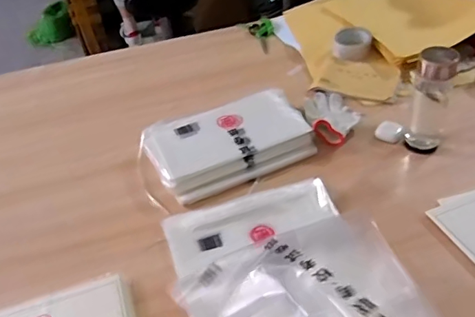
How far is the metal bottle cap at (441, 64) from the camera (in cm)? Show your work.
Edge pixels: (419, 63), (458, 63)
Actual span ≈ 6.8 cm
Apparent span = 458 - 419 = 39 px
Focal length ≈ 480 px
Distance from the camera = focal length × actual span / apparent span = 480 × 6.8 / 39 = 83.7 cm
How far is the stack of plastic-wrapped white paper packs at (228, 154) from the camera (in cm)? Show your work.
Edge pixels: (154, 170), (302, 115)
Actual span ≈ 31.9 cm
Apparent span = √((302 - 154)² + (170 - 115)²) = 158 px
Distance from the camera = focal length × actual span / apparent span = 480 × 31.9 / 158 = 96.9 cm
